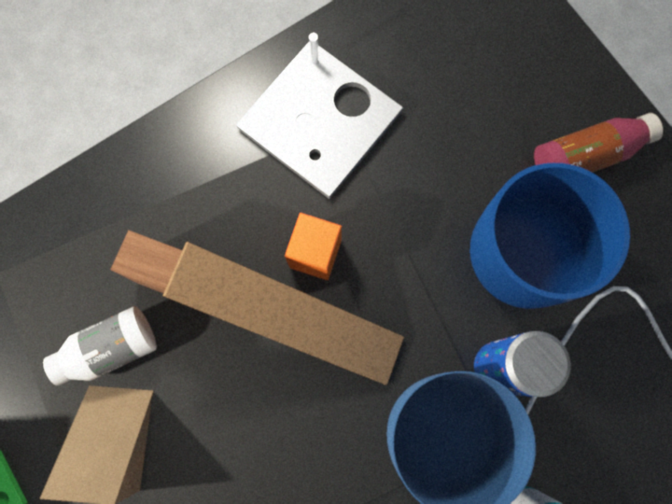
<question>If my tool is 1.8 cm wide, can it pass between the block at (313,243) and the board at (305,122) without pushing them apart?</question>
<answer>Yes.</answer>
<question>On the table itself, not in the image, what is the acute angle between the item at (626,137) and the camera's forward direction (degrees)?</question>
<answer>Around 70°.</answer>
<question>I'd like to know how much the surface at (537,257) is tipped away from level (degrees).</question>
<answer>Around 0°.</answer>
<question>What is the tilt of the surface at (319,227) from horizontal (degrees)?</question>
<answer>Around 0°.</answer>
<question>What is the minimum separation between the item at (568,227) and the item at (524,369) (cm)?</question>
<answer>Around 3.6 cm.</answer>
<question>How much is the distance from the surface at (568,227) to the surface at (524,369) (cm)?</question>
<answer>Around 21.6 cm.</answer>
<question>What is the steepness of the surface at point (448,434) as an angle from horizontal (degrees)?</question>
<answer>Around 0°.</answer>
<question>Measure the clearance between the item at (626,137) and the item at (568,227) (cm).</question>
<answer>Around 0.8 cm.</answer>
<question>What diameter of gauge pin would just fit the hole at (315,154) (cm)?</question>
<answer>Around 1.4 cm.</answer>
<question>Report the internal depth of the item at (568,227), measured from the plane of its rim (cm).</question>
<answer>Around 9.2 cm.</answer>
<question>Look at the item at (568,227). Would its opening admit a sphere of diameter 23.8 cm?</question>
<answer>No.</answer>
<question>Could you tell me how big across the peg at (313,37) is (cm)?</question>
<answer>Around 0.9 cm.</answer>
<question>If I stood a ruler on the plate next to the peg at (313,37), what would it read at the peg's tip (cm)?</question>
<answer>Around 5.1 cm.</answer>
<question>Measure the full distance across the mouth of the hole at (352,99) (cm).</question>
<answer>Around 4.2 cm.</answer>
